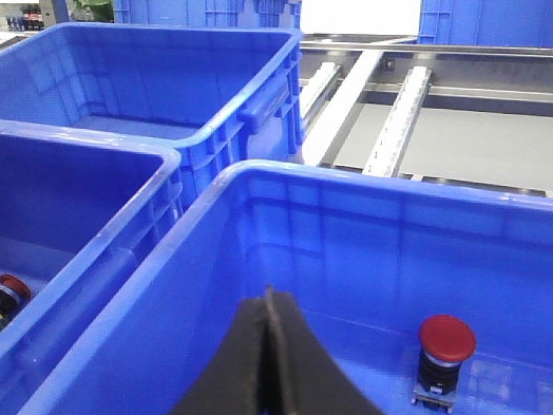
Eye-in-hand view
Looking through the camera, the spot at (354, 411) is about 7.2 cm away.
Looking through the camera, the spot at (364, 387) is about 42.1 cm away.
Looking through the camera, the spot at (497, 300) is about 39.4 cm away.
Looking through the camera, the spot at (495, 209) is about 34.8 cm away.
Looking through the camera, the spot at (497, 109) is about 91.0 cm away.
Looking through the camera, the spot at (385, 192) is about 37.3 cm away.
